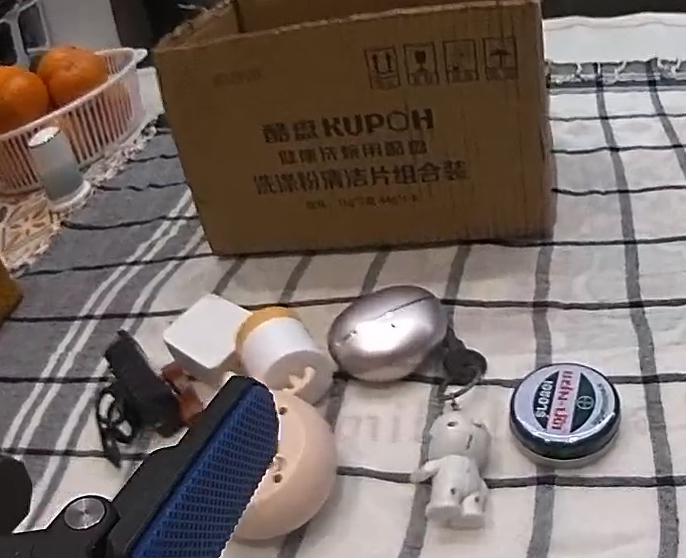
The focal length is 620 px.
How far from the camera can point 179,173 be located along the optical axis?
1.870 feet

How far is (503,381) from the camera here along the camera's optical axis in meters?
0.29

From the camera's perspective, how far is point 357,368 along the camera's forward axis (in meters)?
0.31

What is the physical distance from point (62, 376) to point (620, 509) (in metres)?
0.34

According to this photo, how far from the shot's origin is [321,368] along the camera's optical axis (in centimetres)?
30.3

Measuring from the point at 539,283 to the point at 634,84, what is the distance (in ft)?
1.01

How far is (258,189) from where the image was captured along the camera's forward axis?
15.20 inches

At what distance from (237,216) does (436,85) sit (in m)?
0.16

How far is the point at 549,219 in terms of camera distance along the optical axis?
36.2cm

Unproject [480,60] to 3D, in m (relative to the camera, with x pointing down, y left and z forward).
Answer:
(-0.114, -0.069, 0.302)

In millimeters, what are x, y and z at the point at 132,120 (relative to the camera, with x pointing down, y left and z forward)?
(-177, 261, 696)

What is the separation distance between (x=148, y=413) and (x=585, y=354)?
227 millimetres

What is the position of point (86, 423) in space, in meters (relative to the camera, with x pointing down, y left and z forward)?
(0.087, 0.157, 0.341)

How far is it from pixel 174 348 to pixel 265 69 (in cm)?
16.3

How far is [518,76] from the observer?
30.4cm

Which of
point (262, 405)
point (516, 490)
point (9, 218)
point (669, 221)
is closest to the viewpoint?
point (262, 405)

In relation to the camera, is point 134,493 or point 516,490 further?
point 516,490

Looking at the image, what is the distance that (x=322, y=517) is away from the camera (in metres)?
0.26

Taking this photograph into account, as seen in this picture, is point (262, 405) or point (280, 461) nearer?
point (262, 405)

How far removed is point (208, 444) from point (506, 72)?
0.27 meters

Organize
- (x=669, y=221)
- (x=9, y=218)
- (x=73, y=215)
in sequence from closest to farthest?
(x=669, y=221), (x=73, y=215), (x=9, y=218)

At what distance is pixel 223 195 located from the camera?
396 millimetres

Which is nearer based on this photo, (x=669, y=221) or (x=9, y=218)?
(x=669, y=221)
